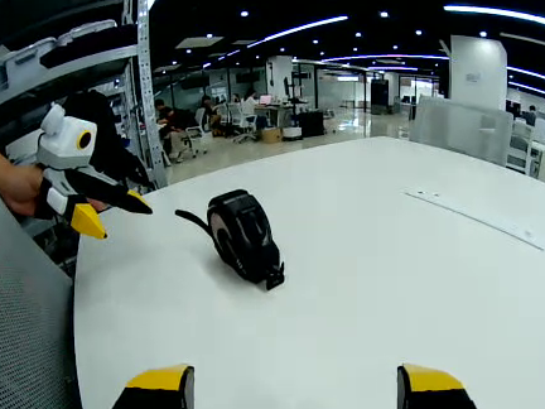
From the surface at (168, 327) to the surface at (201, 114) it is 507 centimetres.
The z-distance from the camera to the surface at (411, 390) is 7 centimetres.
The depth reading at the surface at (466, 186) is 52 centimetres.
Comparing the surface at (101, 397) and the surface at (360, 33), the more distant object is the surface at (360, 33).
